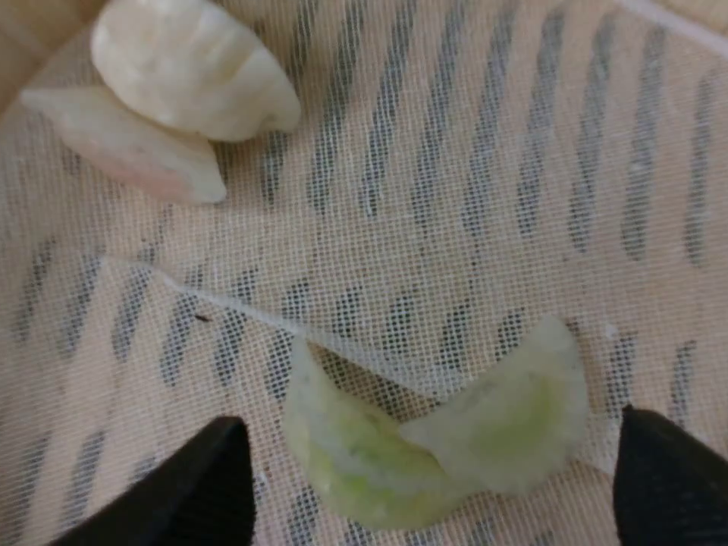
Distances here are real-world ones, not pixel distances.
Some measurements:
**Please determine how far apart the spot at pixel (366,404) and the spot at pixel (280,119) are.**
2.9 in

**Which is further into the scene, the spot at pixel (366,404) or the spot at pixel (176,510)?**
the spot at pixel (366,404)

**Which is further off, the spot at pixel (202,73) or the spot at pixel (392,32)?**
the spot at pixel (392,32)

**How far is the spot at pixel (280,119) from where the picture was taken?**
6.9 in

